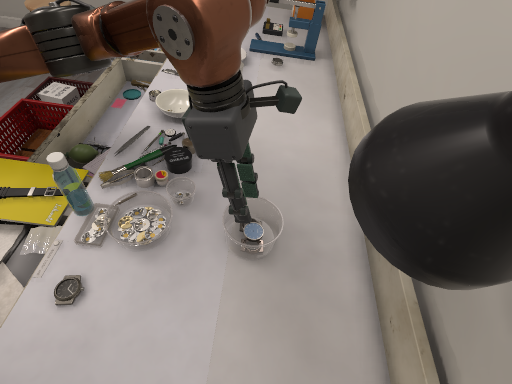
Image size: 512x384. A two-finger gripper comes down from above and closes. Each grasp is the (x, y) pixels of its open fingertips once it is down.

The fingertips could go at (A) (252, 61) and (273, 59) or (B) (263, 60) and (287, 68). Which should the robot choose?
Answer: B

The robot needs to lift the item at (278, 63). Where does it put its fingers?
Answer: [[267, 64], [287, 63]]

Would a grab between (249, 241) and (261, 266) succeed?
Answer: Yes

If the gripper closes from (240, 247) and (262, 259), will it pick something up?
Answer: No

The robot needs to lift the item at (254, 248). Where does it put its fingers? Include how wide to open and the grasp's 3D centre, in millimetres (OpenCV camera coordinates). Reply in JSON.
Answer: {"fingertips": [[250, 242], [253, 264]], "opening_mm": 42, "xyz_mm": [-8, 105, 501]}

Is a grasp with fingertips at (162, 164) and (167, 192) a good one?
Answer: No

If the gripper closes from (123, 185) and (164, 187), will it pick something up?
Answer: No

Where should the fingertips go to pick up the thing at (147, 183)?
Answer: [[147, 191], [156, 170]]

